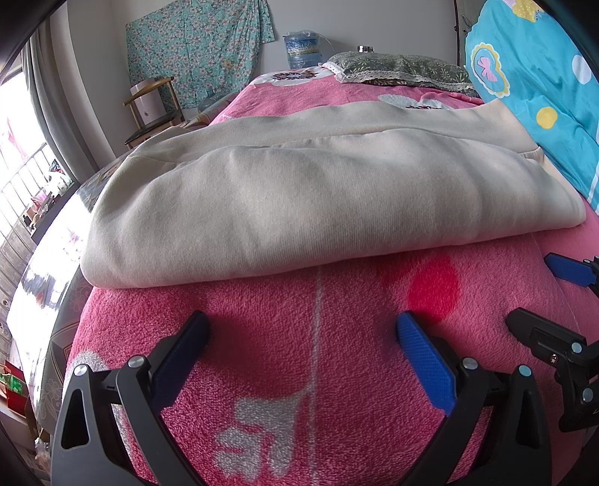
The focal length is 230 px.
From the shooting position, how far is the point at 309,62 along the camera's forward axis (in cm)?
120.0

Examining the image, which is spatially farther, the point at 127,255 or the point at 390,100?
the point at 390,100

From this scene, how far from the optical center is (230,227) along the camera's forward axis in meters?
0.100

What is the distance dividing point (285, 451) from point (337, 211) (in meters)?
0.104

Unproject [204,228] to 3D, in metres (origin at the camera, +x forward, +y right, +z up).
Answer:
(0.101, -0.044, 0.011)

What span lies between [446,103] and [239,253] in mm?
513

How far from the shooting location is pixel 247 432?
0.252 ft

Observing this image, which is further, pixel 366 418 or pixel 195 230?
pixel 195 230

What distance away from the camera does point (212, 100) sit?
4.845 ft

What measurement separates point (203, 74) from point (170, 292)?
101.34 inches

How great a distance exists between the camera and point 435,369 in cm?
6.5

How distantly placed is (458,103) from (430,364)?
55.2cm

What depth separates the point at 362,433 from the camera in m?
0.072

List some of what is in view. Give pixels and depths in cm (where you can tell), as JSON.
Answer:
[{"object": "water jug", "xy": [303, 47]}, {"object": "pink fleece bedspread", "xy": [318, 374]}, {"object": "green pillow", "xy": [401, 69], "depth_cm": 40.7}, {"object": "wooden chair", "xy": [154, 112], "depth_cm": 190.8}, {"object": "turquoise quilt", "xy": [543, 86]}, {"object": "large cream sweatshirt-like garment", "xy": [300, 202]}]

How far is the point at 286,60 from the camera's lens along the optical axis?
145.7cm

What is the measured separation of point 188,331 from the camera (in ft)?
0.288

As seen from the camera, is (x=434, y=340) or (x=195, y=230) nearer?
(x=434, y=340)

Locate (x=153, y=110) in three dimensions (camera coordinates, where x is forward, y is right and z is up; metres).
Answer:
(1.881, -1.668, 1.628)
